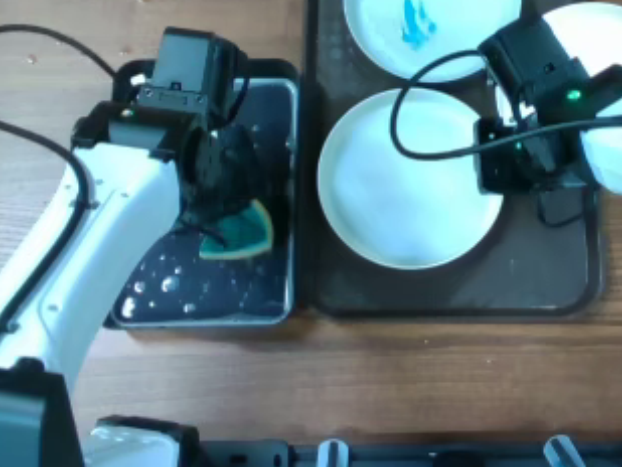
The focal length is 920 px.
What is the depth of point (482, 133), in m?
0.81
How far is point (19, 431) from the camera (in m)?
0.41
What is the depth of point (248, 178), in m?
0.78
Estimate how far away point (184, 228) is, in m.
0.77
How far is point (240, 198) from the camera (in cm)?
77.4
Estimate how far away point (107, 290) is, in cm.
52.0
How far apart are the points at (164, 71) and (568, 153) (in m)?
0.30
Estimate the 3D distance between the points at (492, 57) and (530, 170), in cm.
11.0
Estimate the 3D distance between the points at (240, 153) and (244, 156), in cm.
0.4
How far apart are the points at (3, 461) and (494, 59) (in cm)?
45.6
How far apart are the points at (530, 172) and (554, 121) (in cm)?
14.0
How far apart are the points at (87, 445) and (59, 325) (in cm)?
16.9
